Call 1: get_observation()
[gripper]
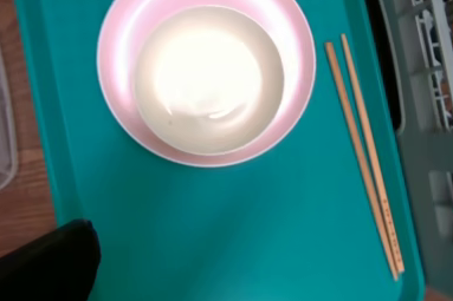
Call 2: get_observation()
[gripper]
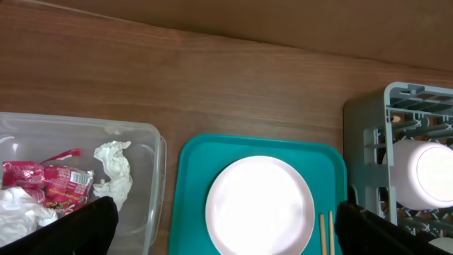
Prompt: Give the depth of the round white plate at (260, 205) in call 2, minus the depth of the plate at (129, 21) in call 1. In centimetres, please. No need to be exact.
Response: 7 centimetres

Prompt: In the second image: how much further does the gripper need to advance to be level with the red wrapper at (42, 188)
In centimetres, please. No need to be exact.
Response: 21 centimetres

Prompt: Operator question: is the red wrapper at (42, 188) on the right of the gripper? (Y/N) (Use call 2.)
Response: N

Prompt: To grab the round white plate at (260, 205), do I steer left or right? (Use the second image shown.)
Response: Right

